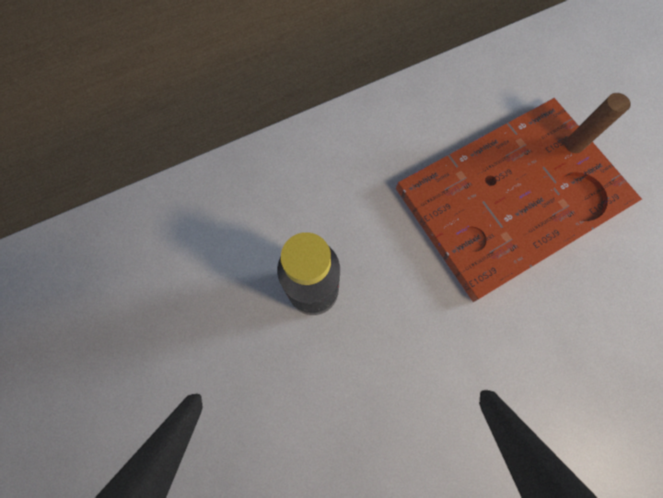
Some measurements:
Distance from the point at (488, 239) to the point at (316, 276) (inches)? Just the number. 6.9
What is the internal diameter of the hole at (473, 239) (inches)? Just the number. 0.9
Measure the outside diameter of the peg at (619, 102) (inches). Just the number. 0.7
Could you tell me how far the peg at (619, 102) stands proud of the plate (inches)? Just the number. 2.4
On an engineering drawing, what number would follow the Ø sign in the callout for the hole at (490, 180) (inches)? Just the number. 0.4
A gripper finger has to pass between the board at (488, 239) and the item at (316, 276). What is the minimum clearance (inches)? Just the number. 3.5
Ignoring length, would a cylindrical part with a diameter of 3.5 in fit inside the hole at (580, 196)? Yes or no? no
